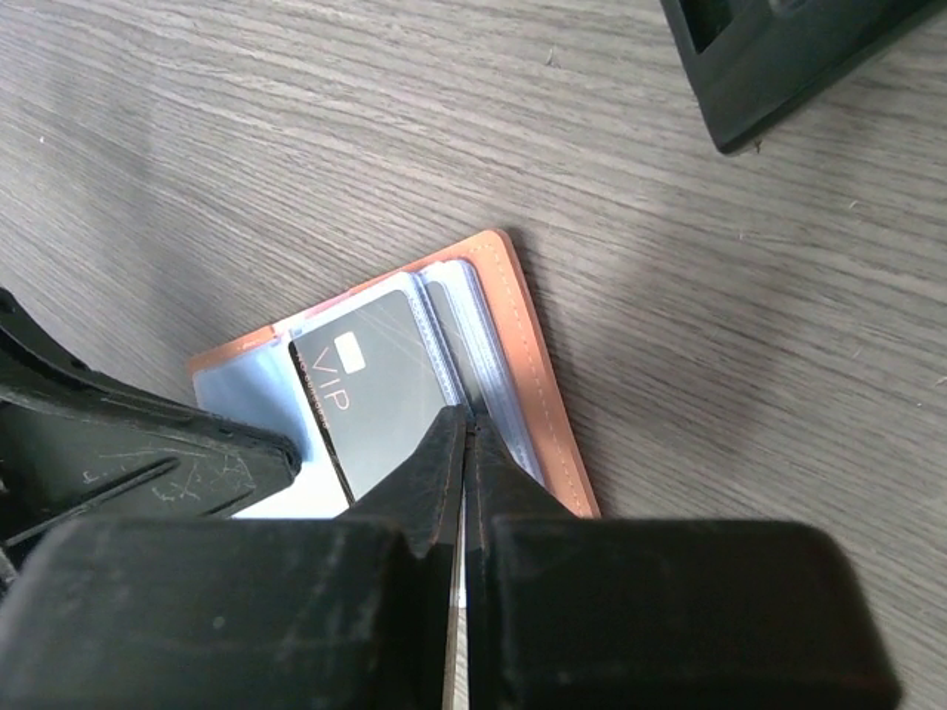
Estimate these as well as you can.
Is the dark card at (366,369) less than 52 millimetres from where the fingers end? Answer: Yes.
